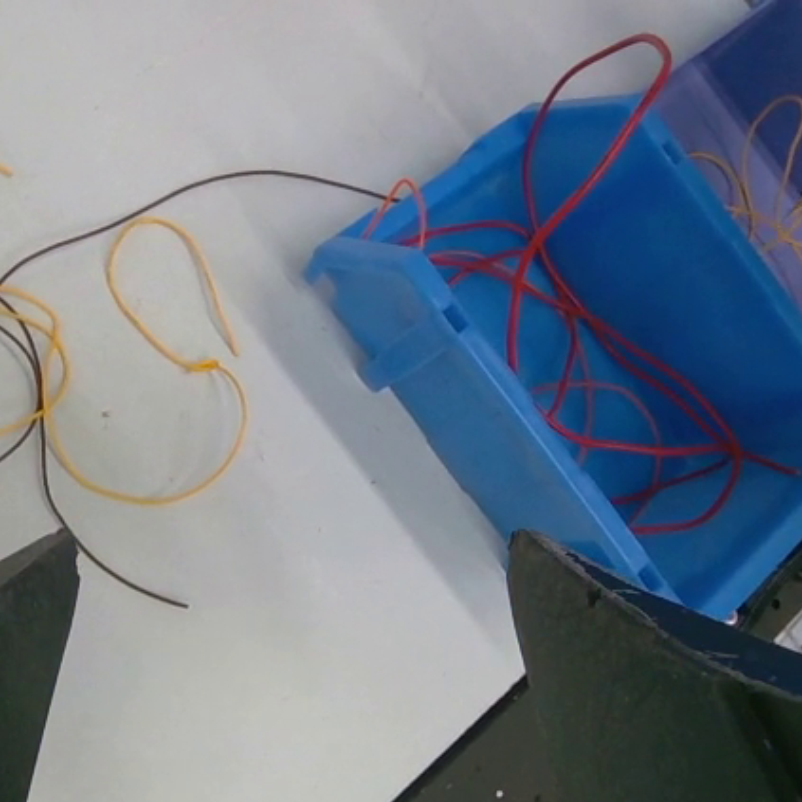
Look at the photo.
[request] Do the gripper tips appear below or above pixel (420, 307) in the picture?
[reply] Below
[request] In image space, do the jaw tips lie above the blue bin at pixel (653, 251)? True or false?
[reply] False
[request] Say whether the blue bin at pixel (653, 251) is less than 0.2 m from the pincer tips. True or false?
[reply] False
